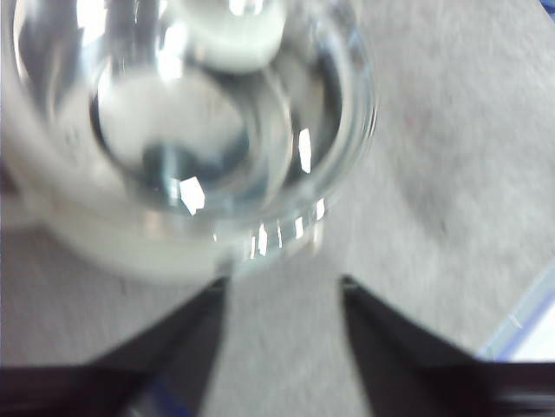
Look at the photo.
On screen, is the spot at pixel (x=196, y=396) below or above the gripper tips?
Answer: below
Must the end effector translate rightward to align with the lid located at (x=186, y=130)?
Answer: nope
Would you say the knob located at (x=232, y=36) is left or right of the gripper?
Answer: left
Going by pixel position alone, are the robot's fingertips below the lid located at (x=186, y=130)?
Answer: yep
